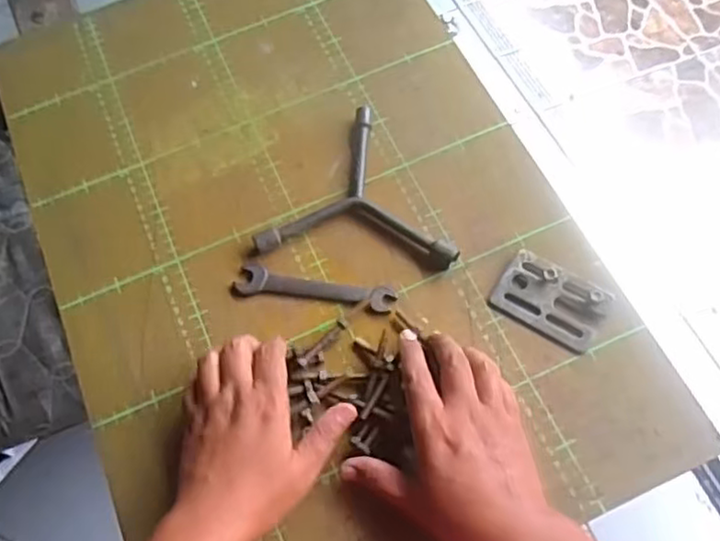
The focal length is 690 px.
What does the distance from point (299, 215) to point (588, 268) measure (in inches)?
9.02

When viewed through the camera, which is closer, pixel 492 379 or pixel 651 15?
pixel 492 379

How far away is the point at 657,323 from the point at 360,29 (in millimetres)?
1054

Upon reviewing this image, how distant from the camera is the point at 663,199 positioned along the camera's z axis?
162.8 cm

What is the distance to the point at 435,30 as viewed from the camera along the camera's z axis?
62.5 cm

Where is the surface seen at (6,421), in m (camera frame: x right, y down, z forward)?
(-0.542, 0.232, 1.061)

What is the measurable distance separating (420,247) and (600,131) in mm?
1317

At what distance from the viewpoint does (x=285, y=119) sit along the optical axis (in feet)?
1.968

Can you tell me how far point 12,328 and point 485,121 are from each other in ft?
2.885

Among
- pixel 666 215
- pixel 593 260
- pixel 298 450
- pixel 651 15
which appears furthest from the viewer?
pixel 651 15

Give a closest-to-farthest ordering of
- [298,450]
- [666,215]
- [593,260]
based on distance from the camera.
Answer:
[298,450] < [593,260] < [666,215]

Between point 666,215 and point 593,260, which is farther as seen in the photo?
point 666,215

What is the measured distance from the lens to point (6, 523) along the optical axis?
1.099 metres

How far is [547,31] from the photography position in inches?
69.38

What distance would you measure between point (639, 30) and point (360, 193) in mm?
1509

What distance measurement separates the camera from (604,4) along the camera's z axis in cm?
178.6

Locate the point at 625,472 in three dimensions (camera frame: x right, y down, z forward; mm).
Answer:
(178, 135, 463)

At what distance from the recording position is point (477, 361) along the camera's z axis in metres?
0.465

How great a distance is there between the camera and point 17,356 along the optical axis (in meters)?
1.098

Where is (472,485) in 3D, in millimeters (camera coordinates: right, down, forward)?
(68, 130, 417)

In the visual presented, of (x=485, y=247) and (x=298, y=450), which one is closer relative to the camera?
(x=298, y=450)

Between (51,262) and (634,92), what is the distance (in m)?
1.560

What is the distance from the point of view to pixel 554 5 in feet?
5.811
